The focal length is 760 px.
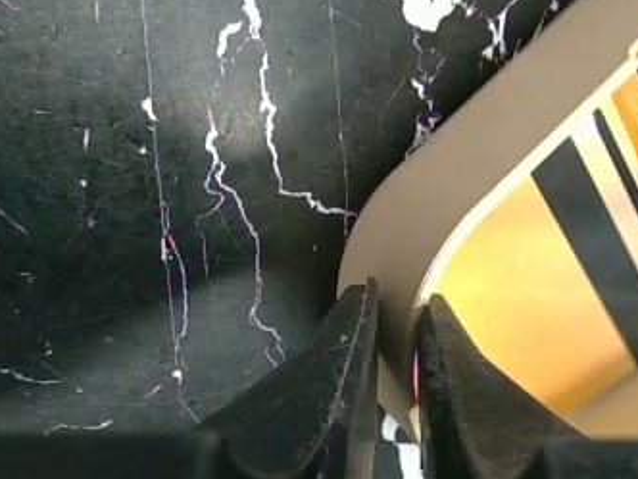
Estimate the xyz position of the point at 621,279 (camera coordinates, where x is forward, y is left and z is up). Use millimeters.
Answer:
(194, -81, -11)

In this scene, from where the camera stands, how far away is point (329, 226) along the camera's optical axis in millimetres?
174

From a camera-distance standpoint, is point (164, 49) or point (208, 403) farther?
point (208, 403)

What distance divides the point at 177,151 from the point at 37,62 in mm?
30

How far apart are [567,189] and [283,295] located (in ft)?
0.24

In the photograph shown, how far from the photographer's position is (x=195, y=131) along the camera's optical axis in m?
0.15

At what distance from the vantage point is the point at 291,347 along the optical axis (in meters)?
0.18

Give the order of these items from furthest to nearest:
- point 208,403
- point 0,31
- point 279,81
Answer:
1. point 208,403
2. point 279,81
3. point 0,31

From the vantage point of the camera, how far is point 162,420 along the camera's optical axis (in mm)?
173

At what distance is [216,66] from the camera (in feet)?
0.49

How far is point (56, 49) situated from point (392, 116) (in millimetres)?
72

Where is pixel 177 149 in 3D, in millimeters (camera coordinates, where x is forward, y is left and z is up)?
(151, 27, 18)

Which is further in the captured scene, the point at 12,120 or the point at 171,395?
the point at 171,395

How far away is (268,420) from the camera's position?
0.09 m

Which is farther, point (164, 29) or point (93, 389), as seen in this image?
point (93, 389)

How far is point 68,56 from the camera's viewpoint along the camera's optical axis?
0.446ft

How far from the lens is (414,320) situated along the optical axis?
0.14 meters

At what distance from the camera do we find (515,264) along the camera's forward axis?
0.18 metres

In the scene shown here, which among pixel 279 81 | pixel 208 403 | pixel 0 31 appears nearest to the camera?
pixel 0 31

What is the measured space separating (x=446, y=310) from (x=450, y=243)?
0.01 meters

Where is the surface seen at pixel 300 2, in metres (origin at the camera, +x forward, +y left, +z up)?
(0.151, 0.003, 0.047)

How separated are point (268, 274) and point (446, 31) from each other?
68 millimetres
